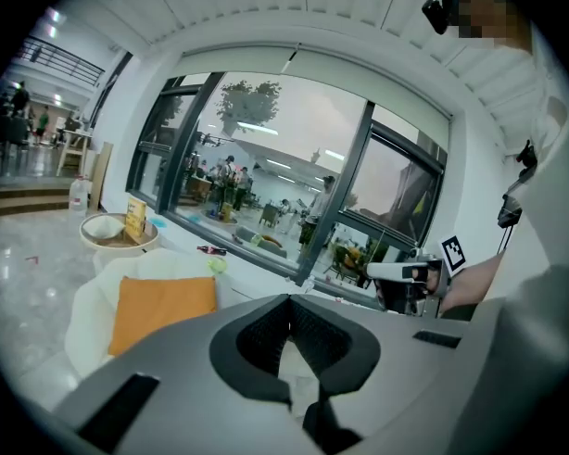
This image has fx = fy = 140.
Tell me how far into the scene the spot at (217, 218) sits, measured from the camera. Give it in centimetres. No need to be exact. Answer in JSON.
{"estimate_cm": 134}
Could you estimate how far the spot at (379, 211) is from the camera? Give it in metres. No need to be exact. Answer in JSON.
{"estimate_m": 1.04}
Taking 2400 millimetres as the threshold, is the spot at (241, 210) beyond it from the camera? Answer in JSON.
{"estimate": false}
